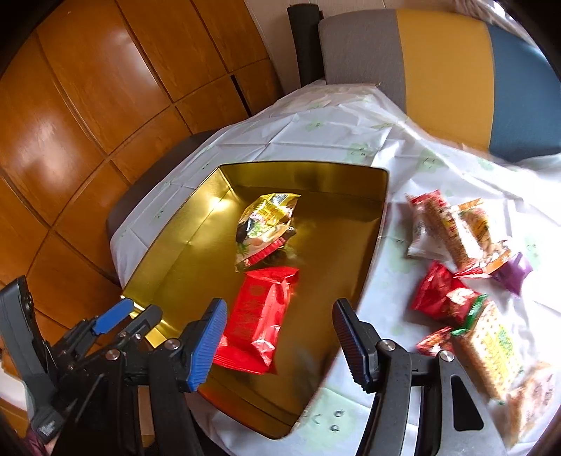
Query: Depth check: which is nearer the camera, the gold metal tin at (168, 253) or the red snack packet at (259, 316)?
Result: the red snack packet
Query: Tell me how wide the crumpled yellow packet at (267, 225) is.
Result: 6.4 centimeters
Query: Need depth of the crumpled yellow packet at (267, 225) from the camera.
Result: 23.6 centimeters
